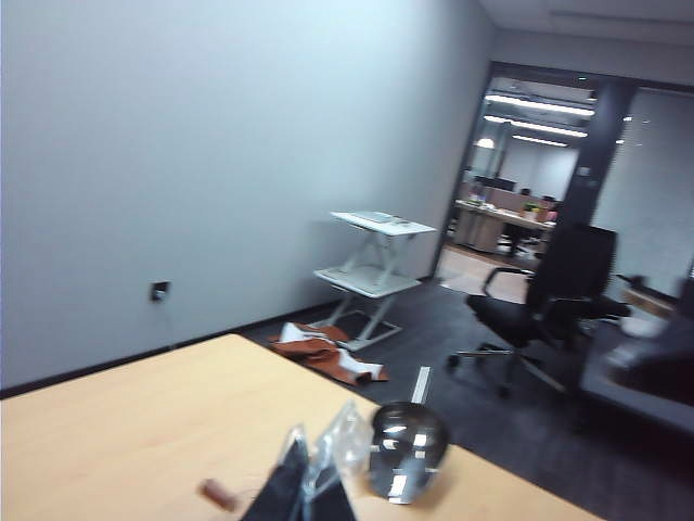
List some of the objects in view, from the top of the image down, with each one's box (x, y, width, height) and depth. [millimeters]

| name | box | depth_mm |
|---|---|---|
| office desk | [453, 200, 101, 53] | 5978 |
| silver laptop | [351, 211, 42, 13] | 3079 |
| white folding laptop stand | [313, 212, 122, 139] | 3028 |
| black office chair | [448, 225, 182, 172] | 3089 |
| brown and white cloth | [270, 322, 118, 63] | 2565 |
| office desk | [2, 335, 594, 186] | 633 |
| black bowl | [370, 402, 80, 102] | 711 |
| brown cylindrical object | [198, 479, 38, 32] | 523 |

